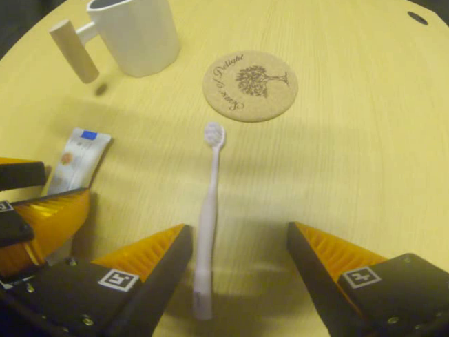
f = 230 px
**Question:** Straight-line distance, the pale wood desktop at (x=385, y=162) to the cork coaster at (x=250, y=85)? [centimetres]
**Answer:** 15.2

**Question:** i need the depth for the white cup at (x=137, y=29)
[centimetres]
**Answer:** 16.7

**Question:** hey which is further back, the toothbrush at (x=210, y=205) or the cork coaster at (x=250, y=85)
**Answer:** cork coaster

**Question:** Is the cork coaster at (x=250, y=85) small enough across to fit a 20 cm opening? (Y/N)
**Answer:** Y

